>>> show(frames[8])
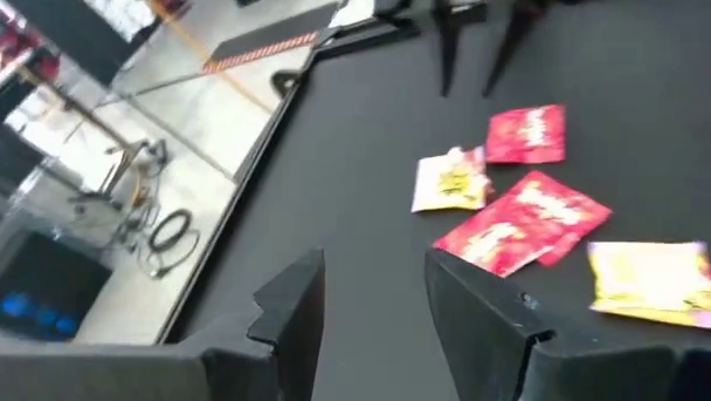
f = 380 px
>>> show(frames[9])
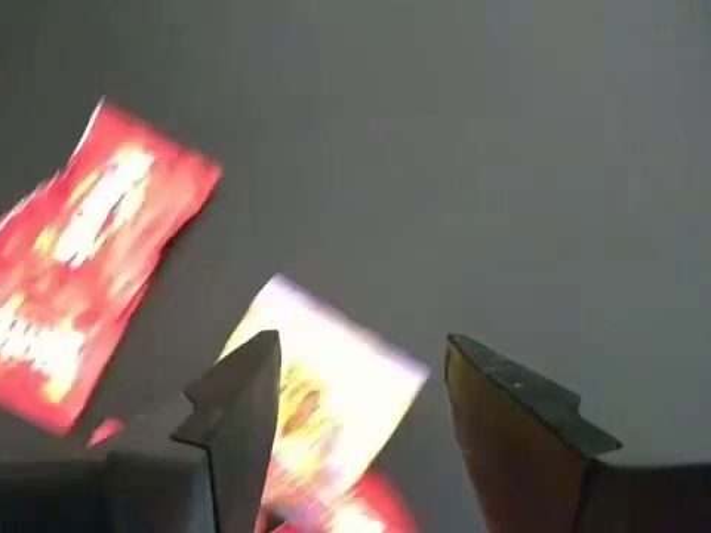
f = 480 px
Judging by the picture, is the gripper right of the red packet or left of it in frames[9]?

right

